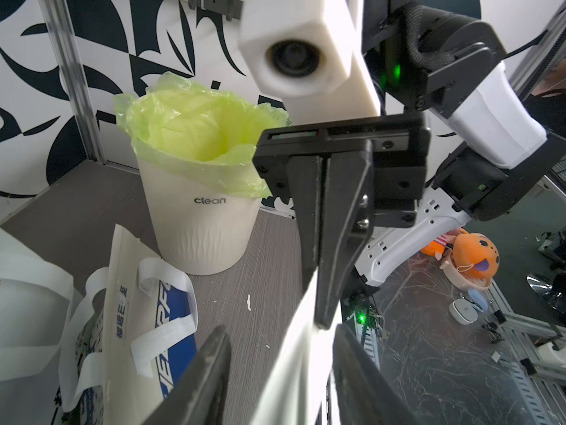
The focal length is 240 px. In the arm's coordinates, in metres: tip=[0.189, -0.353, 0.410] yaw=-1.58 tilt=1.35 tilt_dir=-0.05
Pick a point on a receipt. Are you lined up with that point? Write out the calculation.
Receipt: at (297, 363)
Spot straight below the gripper: (277, 339)
Offset right in the picture ≈ 0.010 m
Offset up in the picture ≈ -0.006 m
Picture right, in the arm's axes = (cos(yaw), sin(yaw)) = (cos(-1.58), sin(-1.58)) = (-0.009, -1.000)
Picture up, in the arm's axes = (-sin(yaw), cos(yaw)) = (1.000, -0.009)
Move = offset right × picture right + offset up × picture up = 0.010 × (-0.009, -1.000) + (-0.006) × (1.000, -0.009) = (-0.006, -0.010) m
Target = tip + move = (0.189, -0.353) + (-0.006, -0.010) = (0.183, -0.363) m
Distance to move = √((-0.006)² + (-0.010)²) = 0.012 m
Lined up (within 0.02 m)? 0.012 < 0.02, so yes
